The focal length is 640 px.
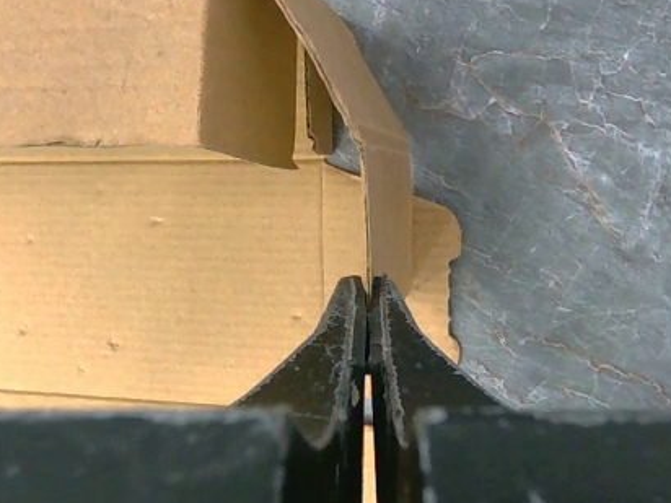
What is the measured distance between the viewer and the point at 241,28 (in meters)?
0.143

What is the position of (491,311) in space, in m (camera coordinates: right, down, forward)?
(0.053, 0.020, 0.213)

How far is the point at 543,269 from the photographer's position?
0.207 m

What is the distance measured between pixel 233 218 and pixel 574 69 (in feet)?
0.406

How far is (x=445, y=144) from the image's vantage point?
8.24 inches

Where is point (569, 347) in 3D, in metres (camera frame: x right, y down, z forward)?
(0.078, 0.032, 0.208)

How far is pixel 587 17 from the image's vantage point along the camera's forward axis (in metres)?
0.192

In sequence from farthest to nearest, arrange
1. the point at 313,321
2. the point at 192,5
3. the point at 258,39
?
the point at 313,321
the point at 258,39
the point at 192,5

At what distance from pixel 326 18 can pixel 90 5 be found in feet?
0.226

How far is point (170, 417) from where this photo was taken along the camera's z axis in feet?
0.116

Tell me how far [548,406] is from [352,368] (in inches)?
5.57

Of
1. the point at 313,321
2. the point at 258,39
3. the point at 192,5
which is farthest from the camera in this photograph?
the point at 313,321

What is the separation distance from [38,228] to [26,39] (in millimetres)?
121

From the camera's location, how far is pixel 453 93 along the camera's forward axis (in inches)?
8.12

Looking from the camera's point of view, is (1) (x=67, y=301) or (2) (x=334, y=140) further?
(1) (x=67, y=301)

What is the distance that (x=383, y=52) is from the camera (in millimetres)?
210

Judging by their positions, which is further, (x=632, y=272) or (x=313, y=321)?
(x=313, y=321)

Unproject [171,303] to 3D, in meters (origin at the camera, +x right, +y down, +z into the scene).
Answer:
(-0.058, 0.018, 0.233)

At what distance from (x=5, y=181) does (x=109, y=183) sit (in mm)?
41

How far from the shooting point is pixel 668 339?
0.656 ft

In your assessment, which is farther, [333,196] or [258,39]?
[333,196]

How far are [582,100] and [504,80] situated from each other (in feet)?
0.084

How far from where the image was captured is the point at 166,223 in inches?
9.01
